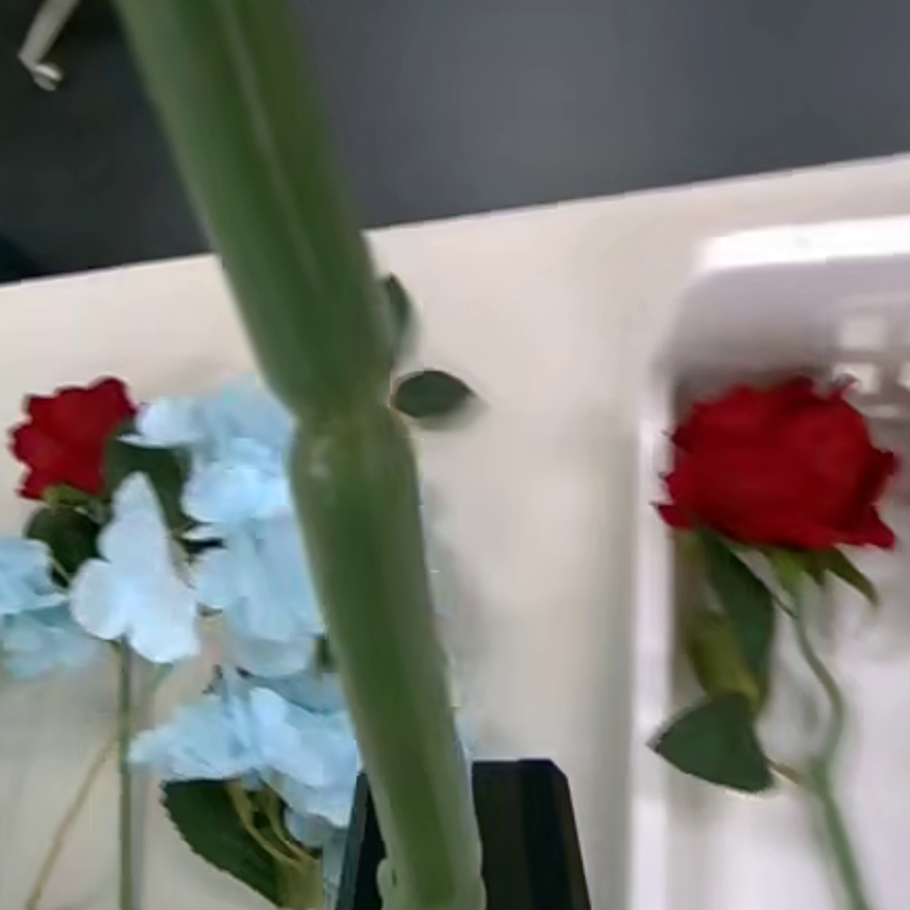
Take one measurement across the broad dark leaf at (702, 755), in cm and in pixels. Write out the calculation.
Physical span ≈ 3.0 cm
Edges: (674, 765), (756, 738)
Apparent span = sqrt((756 - 674)^2 + (765 - 738)^2) = 86 px
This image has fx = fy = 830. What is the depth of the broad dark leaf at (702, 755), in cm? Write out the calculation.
Depth = focal length * physical span / apparent span = 830 * 3.0 / 86 = 29.0 cm
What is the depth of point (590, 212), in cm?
44.9
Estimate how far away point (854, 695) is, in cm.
31.8
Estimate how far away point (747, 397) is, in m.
0.304
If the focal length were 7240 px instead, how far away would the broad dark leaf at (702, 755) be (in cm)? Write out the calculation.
Depth = focal length * physical span / apparent span = 7240 * 3.0 / 86 = 252.6 cm
